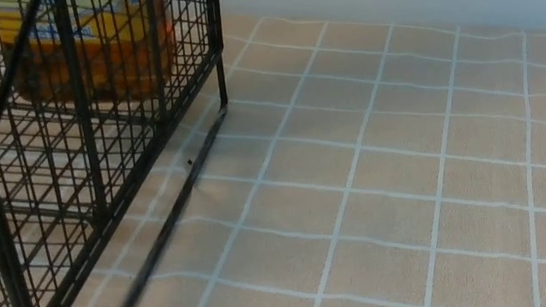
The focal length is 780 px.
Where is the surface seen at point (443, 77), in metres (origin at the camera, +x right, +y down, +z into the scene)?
(0.148, -0.066, 0.665)

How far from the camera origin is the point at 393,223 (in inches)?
19.68

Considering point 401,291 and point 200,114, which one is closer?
point 401,291

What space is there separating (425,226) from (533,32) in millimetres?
330

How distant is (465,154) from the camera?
0.56 meters

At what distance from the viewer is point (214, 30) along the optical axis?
24.13 inches

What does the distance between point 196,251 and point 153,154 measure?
0.07 metres

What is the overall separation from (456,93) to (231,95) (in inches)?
7.45

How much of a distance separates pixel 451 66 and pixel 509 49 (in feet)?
0.22

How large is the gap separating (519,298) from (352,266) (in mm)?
100

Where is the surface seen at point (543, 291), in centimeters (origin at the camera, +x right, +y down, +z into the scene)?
(15.7, 8.0, 43.6)

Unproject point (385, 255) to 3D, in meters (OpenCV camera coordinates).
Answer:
(0.069, 0.063, 0.473)

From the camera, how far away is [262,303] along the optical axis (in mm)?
445

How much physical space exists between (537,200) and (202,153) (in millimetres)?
242

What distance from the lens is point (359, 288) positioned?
0.45 metres

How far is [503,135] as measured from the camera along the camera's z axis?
0.58 metres

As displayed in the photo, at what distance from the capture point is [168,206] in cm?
52.9

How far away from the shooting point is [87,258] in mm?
408

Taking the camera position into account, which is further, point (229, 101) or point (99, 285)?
point (229, 101)

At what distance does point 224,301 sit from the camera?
0.45m
